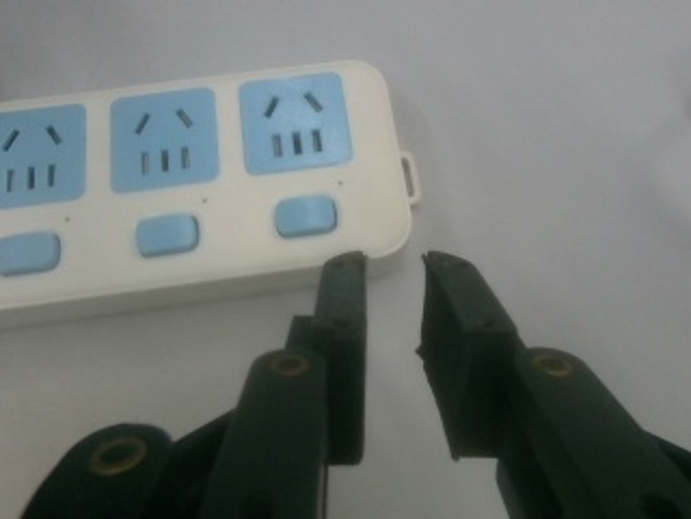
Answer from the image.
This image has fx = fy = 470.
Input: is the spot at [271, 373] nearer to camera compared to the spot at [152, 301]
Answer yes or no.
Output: Yes.
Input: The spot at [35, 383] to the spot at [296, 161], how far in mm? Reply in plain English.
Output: ~116 mm
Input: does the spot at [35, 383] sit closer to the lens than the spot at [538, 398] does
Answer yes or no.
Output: No.
